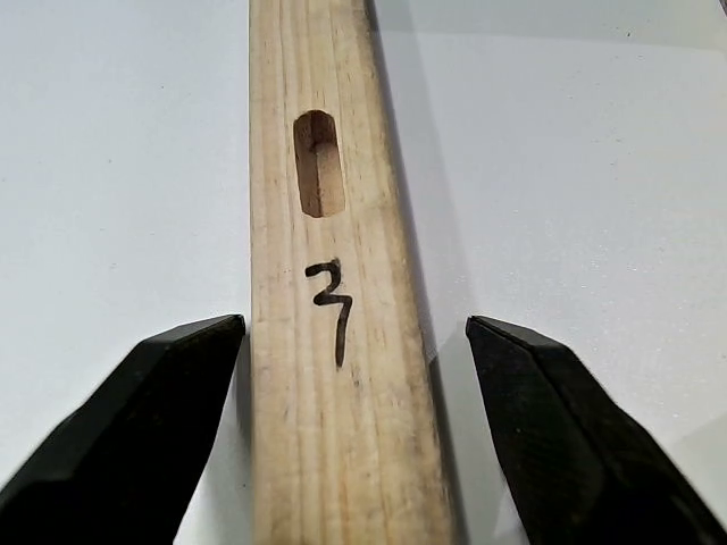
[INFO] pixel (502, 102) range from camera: 12.5 cm
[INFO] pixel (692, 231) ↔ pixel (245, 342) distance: 14.4 cm
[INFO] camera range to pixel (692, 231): 10.8 cm
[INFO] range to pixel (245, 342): 10.6 cm
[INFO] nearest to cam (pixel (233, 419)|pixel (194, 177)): pixel (233, 419)
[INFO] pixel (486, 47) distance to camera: 13.2 cm
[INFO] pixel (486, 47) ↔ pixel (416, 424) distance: 14.1 cm
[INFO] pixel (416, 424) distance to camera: 7.2 cm
